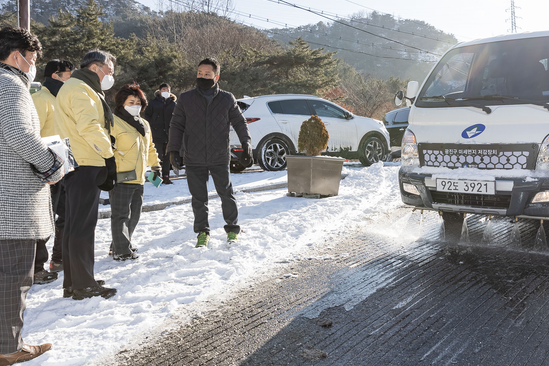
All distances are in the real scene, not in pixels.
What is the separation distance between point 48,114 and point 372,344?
3.23 metres

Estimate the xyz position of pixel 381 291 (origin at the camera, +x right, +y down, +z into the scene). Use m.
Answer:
(0.87, 0.88, 4.23)

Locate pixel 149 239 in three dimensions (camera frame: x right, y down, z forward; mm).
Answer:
(-1421, 645, 6215)

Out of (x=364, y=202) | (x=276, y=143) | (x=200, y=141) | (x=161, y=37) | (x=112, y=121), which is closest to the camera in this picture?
(x=112, y=121)

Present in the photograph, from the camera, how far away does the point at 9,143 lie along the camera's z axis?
3017mm

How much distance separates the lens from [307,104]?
12328 mm

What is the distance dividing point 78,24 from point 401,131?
899 inches

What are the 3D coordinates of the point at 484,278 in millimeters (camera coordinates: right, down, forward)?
(1812, 820, 4430)

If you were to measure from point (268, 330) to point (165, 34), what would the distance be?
1994 inches

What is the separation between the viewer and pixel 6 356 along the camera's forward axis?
3147 millimetres

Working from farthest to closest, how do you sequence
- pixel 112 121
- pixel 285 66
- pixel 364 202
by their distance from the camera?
pixel 285 66 → pixel 364 202 → pixel 112 121

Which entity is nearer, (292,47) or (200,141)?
(200,141)

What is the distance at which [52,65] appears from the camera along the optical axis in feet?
16.0

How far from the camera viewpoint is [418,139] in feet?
17.9

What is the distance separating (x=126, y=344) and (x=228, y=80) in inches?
1056

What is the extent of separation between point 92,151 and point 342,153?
9349 millimetres

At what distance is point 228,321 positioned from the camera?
12.4 feet

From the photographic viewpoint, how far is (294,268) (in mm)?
5033

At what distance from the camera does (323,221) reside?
7026 millimetres

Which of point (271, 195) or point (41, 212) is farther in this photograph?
point (271, 195)

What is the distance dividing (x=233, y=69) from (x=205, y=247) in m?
24.9

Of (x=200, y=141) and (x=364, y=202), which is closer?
(x=200, y=141)

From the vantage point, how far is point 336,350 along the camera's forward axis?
319 cm
